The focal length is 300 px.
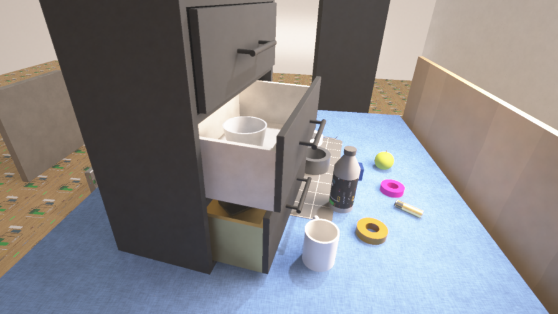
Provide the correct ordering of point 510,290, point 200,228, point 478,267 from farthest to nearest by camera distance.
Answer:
point 478,267, point 510,290, point 200,228

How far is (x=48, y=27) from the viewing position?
413 mm

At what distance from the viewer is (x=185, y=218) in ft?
1.72

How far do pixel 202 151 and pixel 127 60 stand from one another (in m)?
0.17

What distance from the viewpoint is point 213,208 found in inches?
28.72

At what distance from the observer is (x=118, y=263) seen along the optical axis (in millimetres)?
598

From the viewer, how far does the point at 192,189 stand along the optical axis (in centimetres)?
48.5

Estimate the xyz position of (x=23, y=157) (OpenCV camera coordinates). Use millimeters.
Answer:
(-1775, 6, 2053)

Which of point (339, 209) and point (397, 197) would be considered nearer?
point (339, 209)

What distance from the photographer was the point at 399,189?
829 mm

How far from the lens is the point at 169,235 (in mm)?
556

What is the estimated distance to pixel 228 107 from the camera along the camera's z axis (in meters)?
0.75

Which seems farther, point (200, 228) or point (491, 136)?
point (491, 136)

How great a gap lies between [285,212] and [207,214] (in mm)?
191

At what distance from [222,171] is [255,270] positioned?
223mm

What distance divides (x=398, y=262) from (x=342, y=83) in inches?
66.45

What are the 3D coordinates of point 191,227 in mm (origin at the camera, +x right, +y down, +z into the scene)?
(-157, 127, 530)
